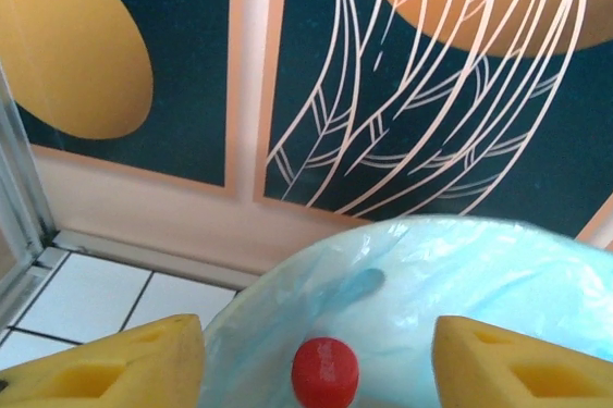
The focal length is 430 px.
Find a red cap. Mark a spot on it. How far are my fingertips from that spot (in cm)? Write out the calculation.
Where the fingertips would meet: pixel (317, 336), depth ≈ 9.4 cm
Red cap: pixel (325, 367), depth ≈ 19.1 cm
Forward = object depth - fingertip depth = 19.1 - 9.4 = 9.7 cm
Right of the fingertips ≈ 0.5 cm
Down from the fingertips ≈ 4.9 cm
Total distance = sqrt(forward^2 + right^2 + down^2) = sqrt(9.7^2 + 0.5^2 + 4.9^2) = 10.9 cm
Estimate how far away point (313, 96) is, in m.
0.36
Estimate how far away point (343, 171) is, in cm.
41.1
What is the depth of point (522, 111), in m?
0.34
